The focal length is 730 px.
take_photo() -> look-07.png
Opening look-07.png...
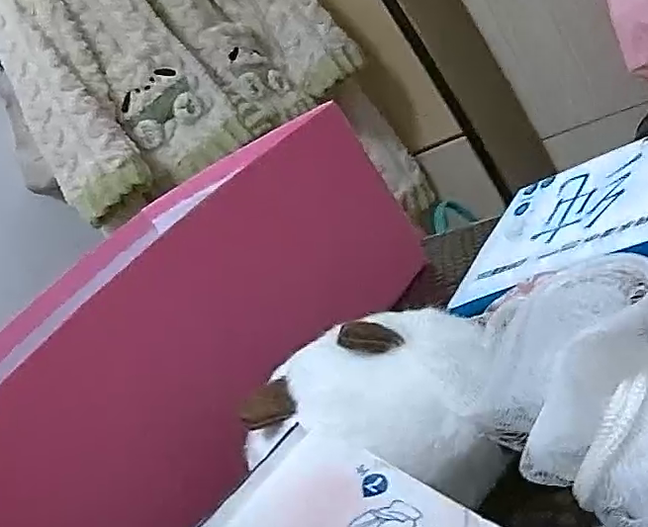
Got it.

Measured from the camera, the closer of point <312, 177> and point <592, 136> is point <312, 177>.
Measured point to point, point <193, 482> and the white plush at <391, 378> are 132 mm apart.
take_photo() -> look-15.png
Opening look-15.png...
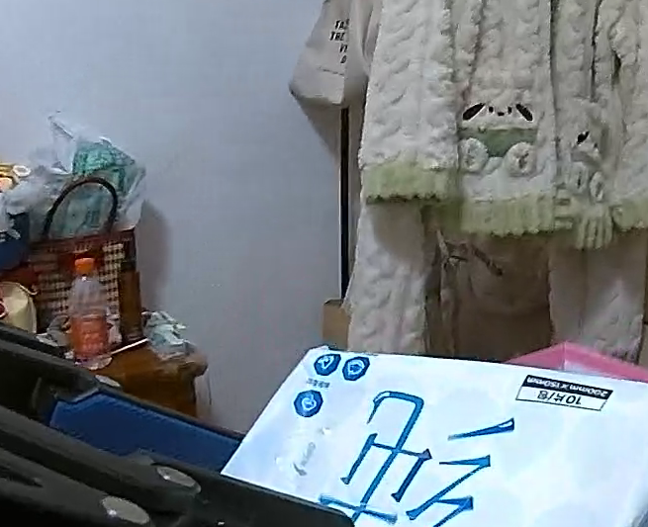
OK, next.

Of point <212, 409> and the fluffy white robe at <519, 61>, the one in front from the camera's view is the fluffy white robe at <519, 61>.
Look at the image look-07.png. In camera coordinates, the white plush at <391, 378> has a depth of 192 mm.
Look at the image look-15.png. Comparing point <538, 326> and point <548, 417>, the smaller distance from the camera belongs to point <548, 417>.
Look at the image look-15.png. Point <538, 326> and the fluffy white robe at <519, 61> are 647 mm apart.
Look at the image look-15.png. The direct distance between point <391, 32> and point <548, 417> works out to 922 mm.
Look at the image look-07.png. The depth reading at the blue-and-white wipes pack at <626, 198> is 235 mm.
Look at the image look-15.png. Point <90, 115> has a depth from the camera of 1374 mm.
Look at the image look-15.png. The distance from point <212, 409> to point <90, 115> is 693 mm.
